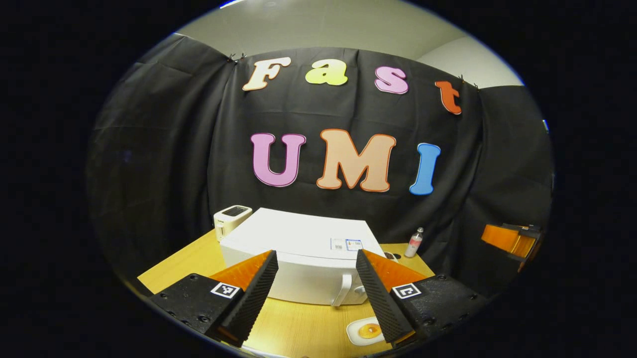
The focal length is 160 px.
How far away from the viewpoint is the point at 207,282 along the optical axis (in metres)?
0.061

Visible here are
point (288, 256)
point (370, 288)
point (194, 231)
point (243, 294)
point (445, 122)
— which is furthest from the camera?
point (194, 231)

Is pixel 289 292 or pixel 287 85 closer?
pixel 289 292

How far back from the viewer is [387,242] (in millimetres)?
713

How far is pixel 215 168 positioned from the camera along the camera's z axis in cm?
77.7

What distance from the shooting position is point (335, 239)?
0.384 meters

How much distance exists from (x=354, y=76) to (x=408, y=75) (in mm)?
339

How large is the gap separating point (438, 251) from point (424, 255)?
4.17 inches

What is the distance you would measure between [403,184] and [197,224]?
1.192m

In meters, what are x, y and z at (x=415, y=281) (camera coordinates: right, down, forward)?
(0.064, 0.075, 0.070)

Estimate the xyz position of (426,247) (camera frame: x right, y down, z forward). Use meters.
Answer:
(0.632, 0.431, 0.694)

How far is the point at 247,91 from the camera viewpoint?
75.9 centimetres

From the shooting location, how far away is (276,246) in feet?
1.071

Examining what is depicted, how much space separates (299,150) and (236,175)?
1.280ft

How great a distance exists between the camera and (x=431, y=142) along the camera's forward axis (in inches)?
24.50

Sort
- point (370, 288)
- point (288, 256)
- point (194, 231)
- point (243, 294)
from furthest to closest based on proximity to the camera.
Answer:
1. point (194, 231)
2. point (288, 256)
3. point (370, 288)
4. point (243, 294)

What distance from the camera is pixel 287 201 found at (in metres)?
0.779

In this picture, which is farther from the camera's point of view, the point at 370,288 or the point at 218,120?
the point at 218,120

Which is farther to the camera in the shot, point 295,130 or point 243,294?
point 295,130

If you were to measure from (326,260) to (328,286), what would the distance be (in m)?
0.082

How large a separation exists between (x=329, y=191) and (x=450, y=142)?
72.2 cm

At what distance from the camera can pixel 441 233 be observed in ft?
2.211

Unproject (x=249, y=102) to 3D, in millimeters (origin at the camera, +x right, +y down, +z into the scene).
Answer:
(-403, -530, 761)
